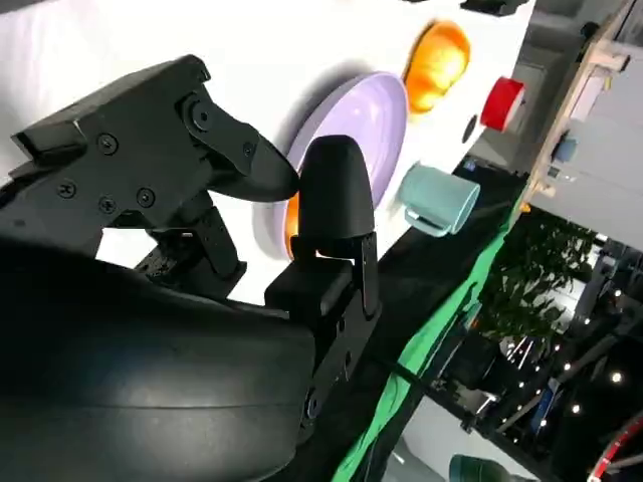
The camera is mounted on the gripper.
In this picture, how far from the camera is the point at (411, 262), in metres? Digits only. 1.041
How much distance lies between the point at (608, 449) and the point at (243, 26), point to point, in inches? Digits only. 233.7
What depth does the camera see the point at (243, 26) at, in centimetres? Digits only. 22.1
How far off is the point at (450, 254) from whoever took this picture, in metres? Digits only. 1.065
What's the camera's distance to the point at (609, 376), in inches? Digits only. 182.6
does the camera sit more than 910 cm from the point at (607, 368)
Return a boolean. False
